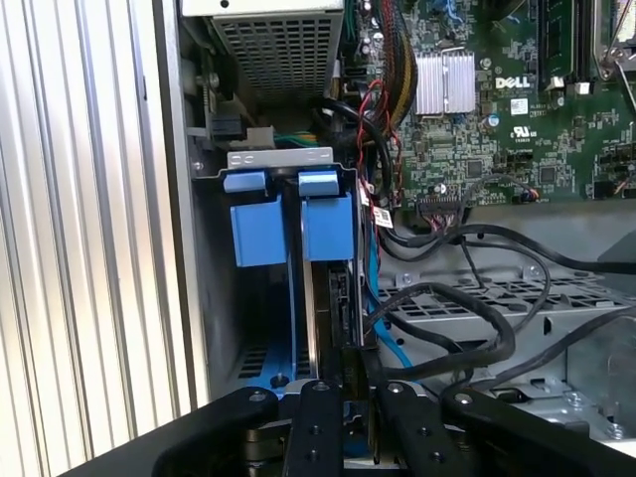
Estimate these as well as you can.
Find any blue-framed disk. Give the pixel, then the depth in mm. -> 327,234, 166 millimetres
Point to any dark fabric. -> I don't see any dark fabric in this image.
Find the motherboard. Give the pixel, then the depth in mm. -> 517,119, 300 millimetres
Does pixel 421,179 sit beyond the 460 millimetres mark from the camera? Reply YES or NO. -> NO
